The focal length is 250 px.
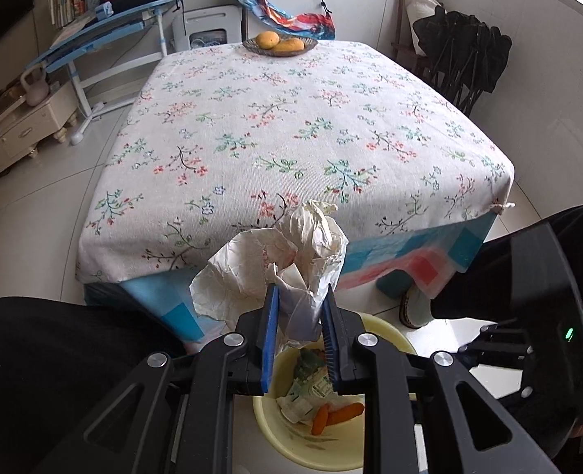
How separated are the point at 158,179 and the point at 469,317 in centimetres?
49.4

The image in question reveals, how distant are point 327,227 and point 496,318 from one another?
0.362 metres

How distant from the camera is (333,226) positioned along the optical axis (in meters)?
0.137

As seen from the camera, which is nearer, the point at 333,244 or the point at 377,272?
the point at 333,244

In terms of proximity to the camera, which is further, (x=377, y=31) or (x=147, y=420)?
(x=377, y=31)

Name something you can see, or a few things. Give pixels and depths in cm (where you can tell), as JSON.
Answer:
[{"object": "fruit dish", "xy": [280, 43], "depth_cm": 36.8}, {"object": "table", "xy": [298, 133], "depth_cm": 23.6}, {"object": "yellow waste bin", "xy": [273, 425]}]

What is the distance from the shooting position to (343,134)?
0.238 m

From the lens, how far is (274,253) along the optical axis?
0.137 metres

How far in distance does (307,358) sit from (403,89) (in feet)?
1.648

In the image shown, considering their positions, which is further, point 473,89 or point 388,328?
point 473,89

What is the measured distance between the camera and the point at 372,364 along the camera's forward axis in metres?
0.069

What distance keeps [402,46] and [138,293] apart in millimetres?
1659

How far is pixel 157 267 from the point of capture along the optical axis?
187mm

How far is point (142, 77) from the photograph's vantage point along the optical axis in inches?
44.86

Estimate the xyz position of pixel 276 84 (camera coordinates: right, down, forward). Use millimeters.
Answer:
(-21, -211, 306)

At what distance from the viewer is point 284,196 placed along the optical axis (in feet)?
0.610

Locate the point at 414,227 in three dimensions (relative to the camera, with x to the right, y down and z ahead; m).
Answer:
(0.127, -0.009, 0.239)

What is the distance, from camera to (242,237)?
0.144m
